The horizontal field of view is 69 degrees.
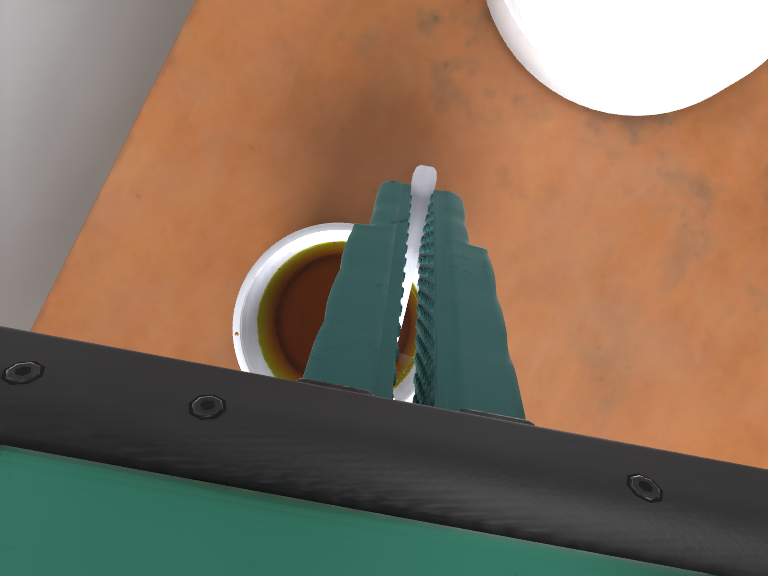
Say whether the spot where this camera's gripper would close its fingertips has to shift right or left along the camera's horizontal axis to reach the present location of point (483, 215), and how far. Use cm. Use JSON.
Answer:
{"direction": "right", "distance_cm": 5.4}

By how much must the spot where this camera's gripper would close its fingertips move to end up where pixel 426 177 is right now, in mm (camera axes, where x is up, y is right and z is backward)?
(13, 3, 9)

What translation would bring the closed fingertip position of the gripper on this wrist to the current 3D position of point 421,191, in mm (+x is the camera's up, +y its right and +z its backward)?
(8, 2, 7)

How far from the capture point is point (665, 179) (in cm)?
37.3

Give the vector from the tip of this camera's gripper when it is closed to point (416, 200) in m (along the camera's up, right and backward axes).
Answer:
(0.005, 0.000, 0.006)

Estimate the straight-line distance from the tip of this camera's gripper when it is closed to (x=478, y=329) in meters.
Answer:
0.09

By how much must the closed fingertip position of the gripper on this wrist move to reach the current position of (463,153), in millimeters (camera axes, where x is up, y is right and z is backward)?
(63, 41, -163)

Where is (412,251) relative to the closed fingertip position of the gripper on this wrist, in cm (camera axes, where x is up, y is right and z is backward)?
(-1.3, -0.1, -0.1)

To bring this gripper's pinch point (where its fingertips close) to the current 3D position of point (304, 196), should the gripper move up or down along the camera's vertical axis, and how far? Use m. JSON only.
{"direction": "up", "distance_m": 0.034}

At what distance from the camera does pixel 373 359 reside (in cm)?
10.5

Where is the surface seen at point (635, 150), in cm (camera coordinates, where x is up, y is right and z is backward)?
(9.2, 16.8, -37.2)

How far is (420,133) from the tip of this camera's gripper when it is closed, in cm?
18.0

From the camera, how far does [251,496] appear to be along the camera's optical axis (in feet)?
0.20

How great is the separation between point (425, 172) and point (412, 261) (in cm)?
3.3

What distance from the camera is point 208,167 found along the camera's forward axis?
36.6 centimetres

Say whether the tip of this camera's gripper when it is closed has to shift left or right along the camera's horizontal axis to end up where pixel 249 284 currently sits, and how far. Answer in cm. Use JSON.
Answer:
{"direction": "left", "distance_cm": 8.6}

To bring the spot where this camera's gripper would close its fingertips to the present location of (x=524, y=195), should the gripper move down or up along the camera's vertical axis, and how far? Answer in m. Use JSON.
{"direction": "up", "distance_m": 0.035}

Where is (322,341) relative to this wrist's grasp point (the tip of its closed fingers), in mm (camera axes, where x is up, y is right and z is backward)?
(-37, -24, 99)
